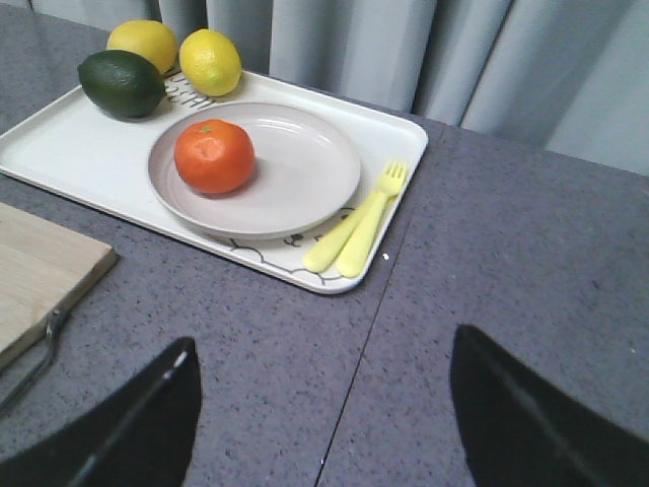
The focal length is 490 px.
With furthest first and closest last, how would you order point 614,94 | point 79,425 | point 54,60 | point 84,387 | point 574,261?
point 54,60 > point 614,94 > point 574,261 > point 84,387 > point 79,425

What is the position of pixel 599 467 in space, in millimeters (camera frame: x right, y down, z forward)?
(34, 29, 63)

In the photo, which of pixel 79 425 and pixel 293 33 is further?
pixel 293 33

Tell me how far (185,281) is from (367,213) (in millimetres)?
172

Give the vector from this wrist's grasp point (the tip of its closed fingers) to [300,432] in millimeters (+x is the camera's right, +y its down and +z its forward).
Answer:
(-18, 96, 201)

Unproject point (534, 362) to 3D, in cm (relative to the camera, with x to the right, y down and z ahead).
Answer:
(15.3, 9.6, 37.0)

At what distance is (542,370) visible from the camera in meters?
0.366

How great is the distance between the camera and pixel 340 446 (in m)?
0.314

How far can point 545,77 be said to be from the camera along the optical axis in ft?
1.689

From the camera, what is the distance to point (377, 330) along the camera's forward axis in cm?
38.1

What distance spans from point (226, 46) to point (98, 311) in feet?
1.152

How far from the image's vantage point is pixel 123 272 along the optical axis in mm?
405

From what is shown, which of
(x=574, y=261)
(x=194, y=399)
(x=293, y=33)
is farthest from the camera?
(x=293, y=33)

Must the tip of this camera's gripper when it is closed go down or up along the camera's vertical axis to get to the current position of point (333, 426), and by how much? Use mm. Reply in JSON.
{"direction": "down", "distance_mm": 94}

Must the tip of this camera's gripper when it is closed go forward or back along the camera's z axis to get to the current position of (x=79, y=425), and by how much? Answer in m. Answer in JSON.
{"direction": "back", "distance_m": 0.039}

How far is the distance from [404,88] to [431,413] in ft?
1.247

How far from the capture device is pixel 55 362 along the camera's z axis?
0.342m

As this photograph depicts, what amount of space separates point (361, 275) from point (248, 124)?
0.849 feet

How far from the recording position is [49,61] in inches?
25.62

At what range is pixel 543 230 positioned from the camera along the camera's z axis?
1.564ft

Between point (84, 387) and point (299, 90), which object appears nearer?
point (84, 387)

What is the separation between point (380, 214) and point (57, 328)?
27.7 cm

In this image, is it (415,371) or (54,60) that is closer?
(415,371)

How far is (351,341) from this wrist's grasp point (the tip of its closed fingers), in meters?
0.259

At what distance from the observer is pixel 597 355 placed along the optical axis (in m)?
0.379

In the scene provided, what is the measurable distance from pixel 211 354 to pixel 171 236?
12.1 cm

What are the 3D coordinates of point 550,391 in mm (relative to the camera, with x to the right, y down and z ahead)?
(38, 27, 85)
